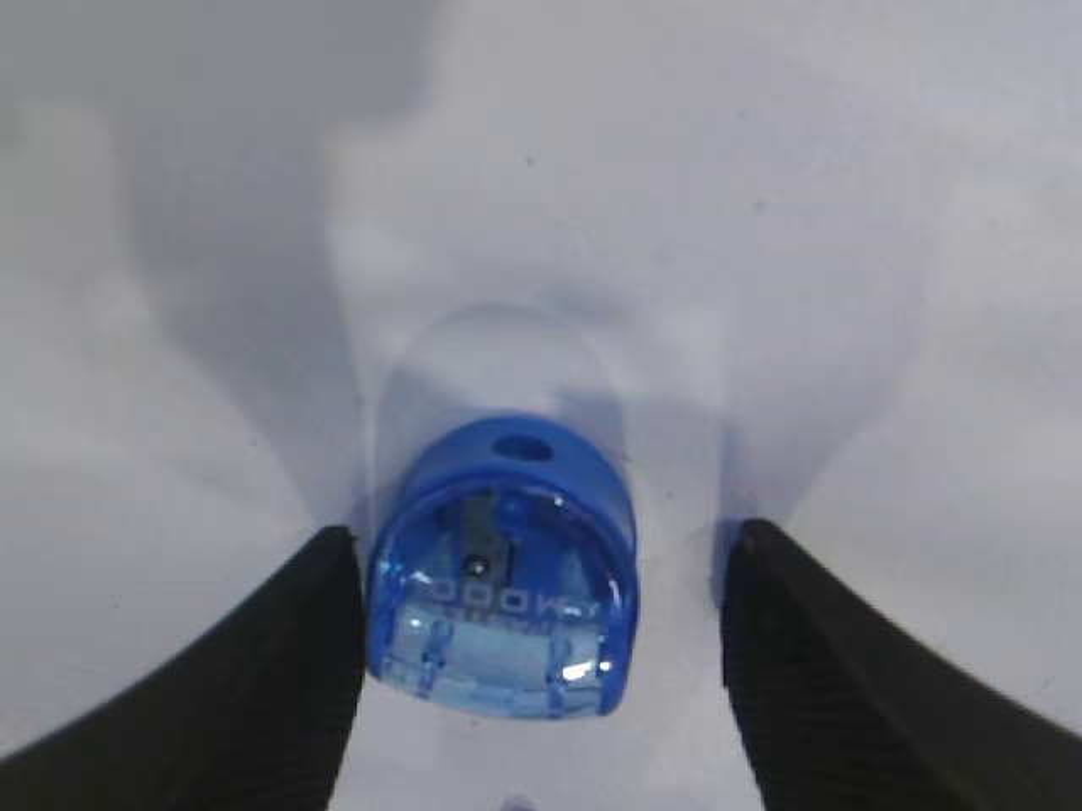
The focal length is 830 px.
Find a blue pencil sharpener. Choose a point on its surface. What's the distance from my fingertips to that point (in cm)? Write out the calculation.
Where the fingertips would meet: at (535, 547), depth ≈ 12.1 cm
Blue pencil sharpener: at (504, 573), depth ≈ 10.5 cm
Ahead = object depth - fingertip depth = 10.5 - 12.1 = -1.6 cm
Right of the fingertips ≈ -0.4 cm
Down from the fingertips ≈ 0.0 cm
Total distance = √(ahead² + right² + down²) = √((-1.6)² + (-0.4)² + 0.0²) = 1.6 cm
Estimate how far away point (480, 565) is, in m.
0.105
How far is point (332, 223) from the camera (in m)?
0.110
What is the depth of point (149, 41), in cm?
10.4
